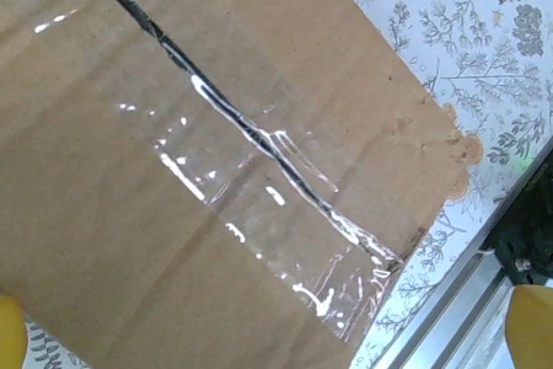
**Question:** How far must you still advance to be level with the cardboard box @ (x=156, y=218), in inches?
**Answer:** 1.1 in

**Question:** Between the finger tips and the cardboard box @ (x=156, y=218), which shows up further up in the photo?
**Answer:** the cardboard box @ (x=156, y=218)

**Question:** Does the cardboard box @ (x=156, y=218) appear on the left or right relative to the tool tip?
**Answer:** left

